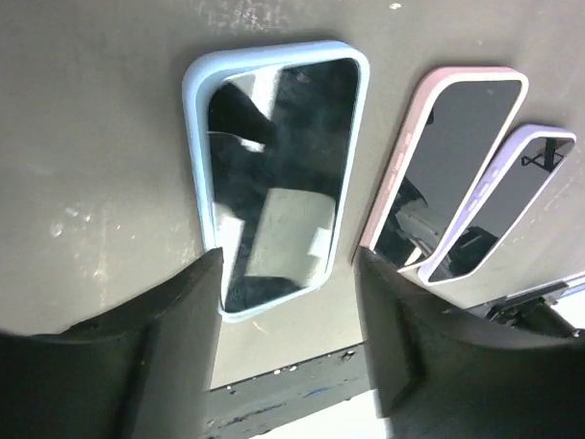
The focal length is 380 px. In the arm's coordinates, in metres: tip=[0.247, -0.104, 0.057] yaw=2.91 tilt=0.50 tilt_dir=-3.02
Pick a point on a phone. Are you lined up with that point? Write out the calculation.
Phone: at (530, 157)
Going straight down, the gripper lands at: (254, 205)
Offset right in the picture ≈ 0.210 m
Offset up in the picture ≈ -0.035 m (as if seen from straight overhead; perspective puts the point's pixel above the landing spot)
Picture right, in the arm's axes = (cos(yaw), sin(yaw)) = (cos(2.91), sin(2.91)) = (-0.973, 0.230)
Picture up, in the arm's axes = (-sin(yaw), cos(yaw)) = (-0.230, -0.973)
Move = offset right · picture right + offset up · picture up = 0.210 · (-0.973, 0.230) + (-0.035) · (-0.230, -0.973) = (-0.196, 0.082) m
New position = tip + move = (0.247, -0.104) + (-0.196, 0.082) = (0.051, -0.022) m
Distance to move = √((-0.196)² + 0.082²) = 0.212 m
Lined up (within 0.02 m)? 0.212 ≥ 0.02, so no
